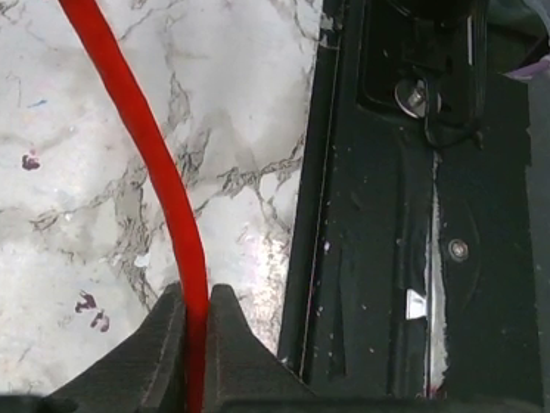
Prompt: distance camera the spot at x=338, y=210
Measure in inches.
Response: 12.7 inches.

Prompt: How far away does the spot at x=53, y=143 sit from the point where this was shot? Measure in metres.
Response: 0.292 metres.

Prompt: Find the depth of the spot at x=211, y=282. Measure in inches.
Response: 11.1 inches.

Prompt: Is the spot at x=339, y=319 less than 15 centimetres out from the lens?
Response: No.

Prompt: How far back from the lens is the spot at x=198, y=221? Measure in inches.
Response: 11.6 inches.

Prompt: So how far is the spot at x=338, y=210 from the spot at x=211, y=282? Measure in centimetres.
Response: 8.4 centimetres.

